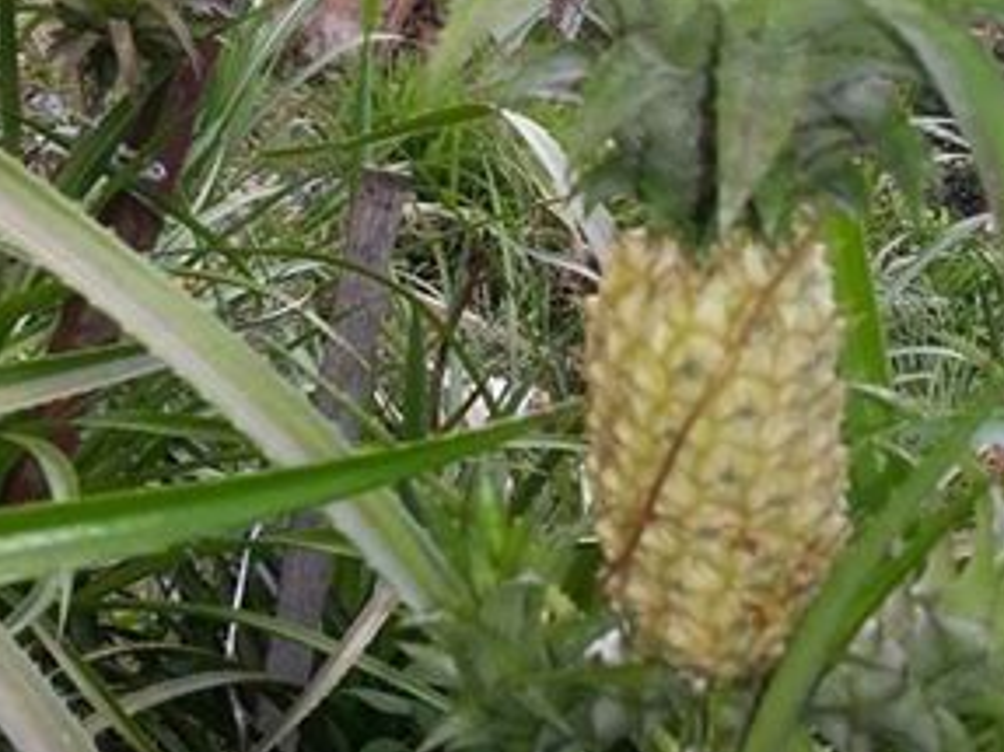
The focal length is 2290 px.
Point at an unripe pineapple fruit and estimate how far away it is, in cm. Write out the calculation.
Position in the image: (715, 442)
Endpoints: (715, 250), (718, 676)
Span in the image = √((718 − 715)² + (676 − 250)²) = 426 px
Physical span ≈ 14.8 cm
Distance = focal length × physical span / span in the image = 2290 × 14.8 / 426 = 79.6 cm
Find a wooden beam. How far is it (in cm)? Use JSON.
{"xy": [341, 410], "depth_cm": 157.0}
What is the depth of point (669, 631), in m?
0.798
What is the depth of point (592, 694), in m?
0.802
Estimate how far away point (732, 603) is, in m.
0.792
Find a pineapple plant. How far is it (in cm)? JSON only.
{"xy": [820, 71], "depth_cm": 80.0}
